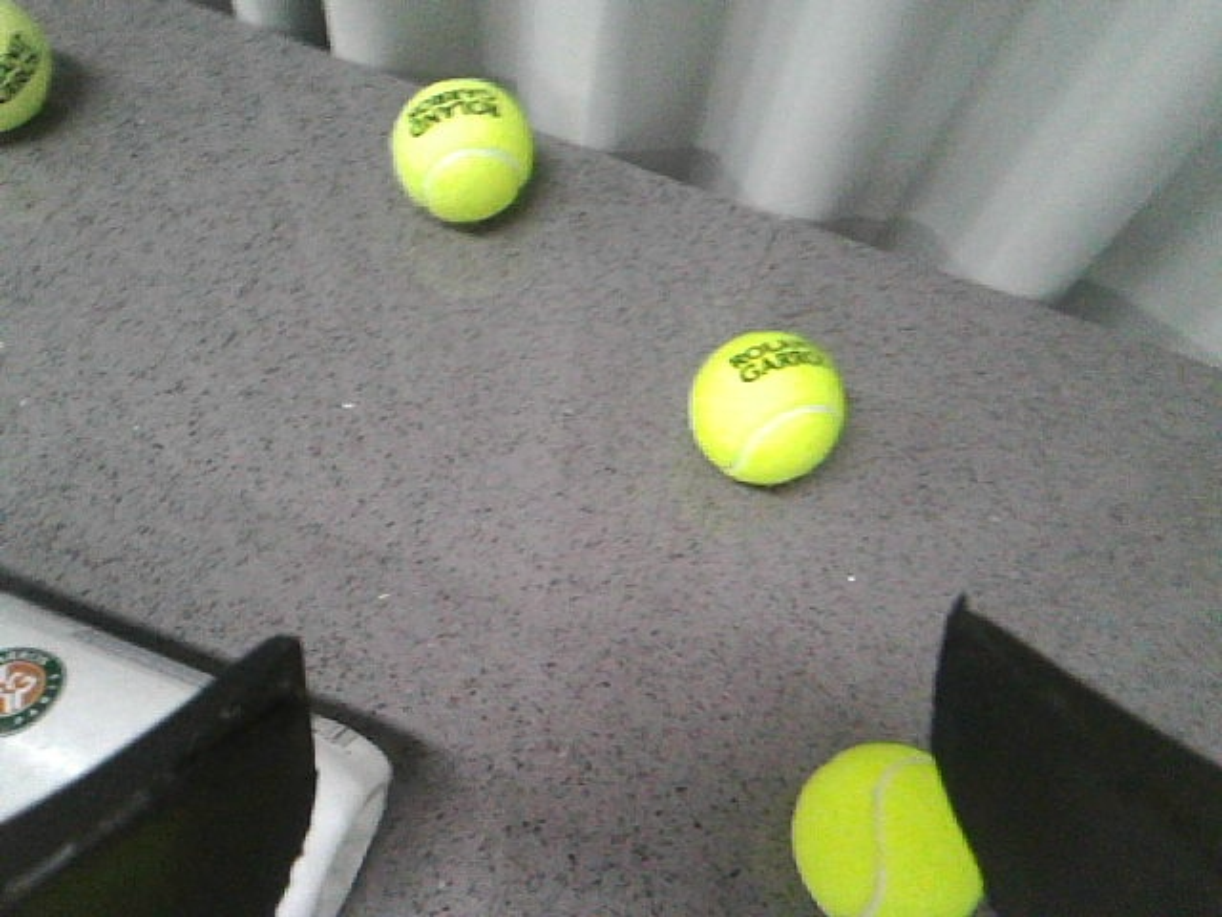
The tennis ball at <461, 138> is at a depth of 44.6 cm.
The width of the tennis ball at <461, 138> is 6.8 cm.
